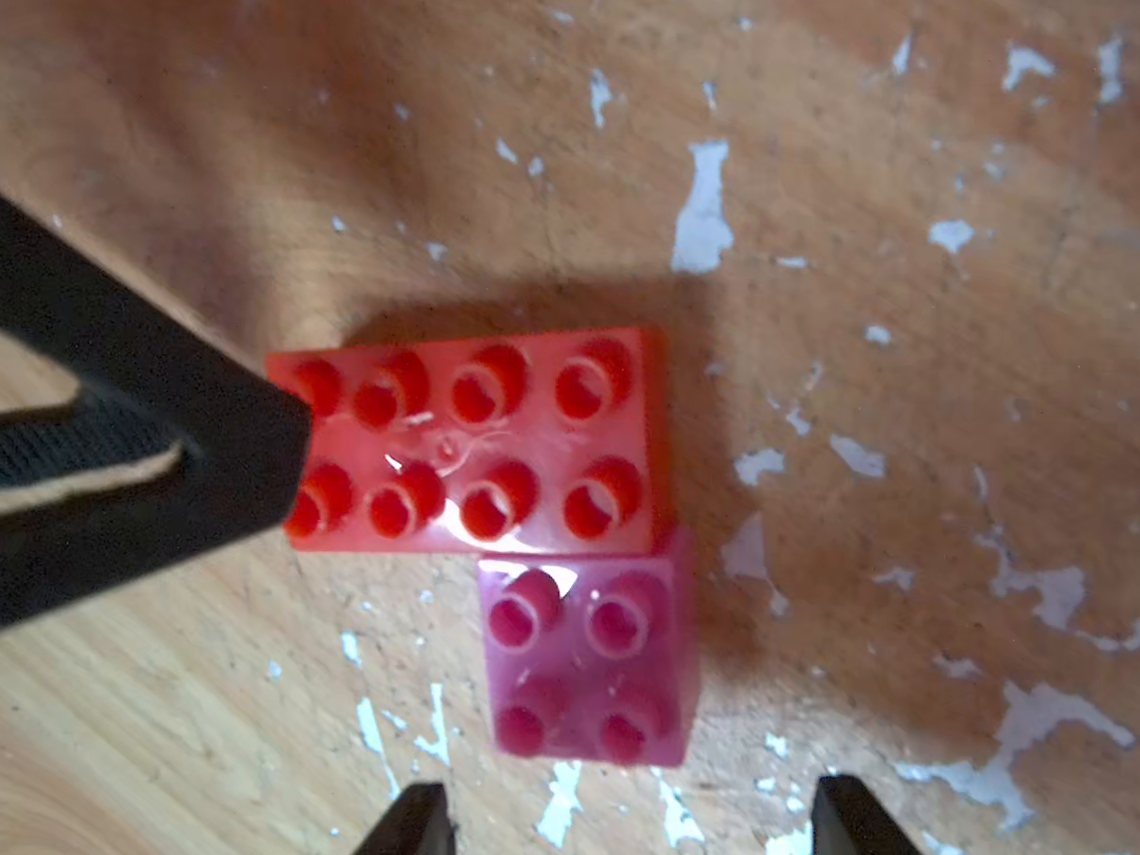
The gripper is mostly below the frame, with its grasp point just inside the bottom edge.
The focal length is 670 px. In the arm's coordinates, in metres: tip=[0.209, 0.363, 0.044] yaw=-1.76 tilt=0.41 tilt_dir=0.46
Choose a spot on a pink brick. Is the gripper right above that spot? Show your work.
Pink brick: pixel (591, 669)
Where the gripper would land: (648, 780)
Offset right in the picture ≈ -0.009 m
Offset up in the picture ≈ 0.016 m
Picture right, in the arm's axes = (cos(yaw), sin(yaw)) = (cos(-1.76), sin(-1.76)) = (-0.188, -0.982)
Picture up, in the arm's axes = (-sin(yaw), cos(yaw)) = (0.982, -0.188)
Move = offset right × picture right + offset up × picture up = -0.009 × (-0.188, -0.982) + 0.016 × (0.982, -0.188) = (0.017, 0.006) m
Target = tip + move = (0.209, 0.363) + (0.017, 0.006) = (0.226, 0.369) m
Distance to move = √(0.017² + 0.006²) = 0.018 m
Lined up (within 0.02 m)? 0.018 < 0.02, so yes
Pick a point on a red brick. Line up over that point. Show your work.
Red brick: pixel (481, 444)
Where the gripper would land: (648, 780)
Offset right in the picture ≈ -0.027 m
Offset up in the picture ≈ 0.047 m
Picture right, in the arm's axes = (cos(yaw), sin(yaw)) = (cos(-1.76), sin(-1.76)) = (-0.188, -0.982)
Picture up, in the arm's axes = (-sin(yaw), cos(yaw)) = (0.982, -0.188)
Move = offset right × picture right + offset up × picture up = -0.027 × (-0.188, -0.982) + 0.047 × (0.982, -0.188) = (0.051, 0.018) m
Target = tip + move = (0.209, 0.363) + (0.051, 0.018) = (0.260, 0.381) m
Distance to move = √(0.051² + 0.018²) = 0.054 m
Lined up before moving (within 0.02 m)? 0.054 ≥ 0.02, so no
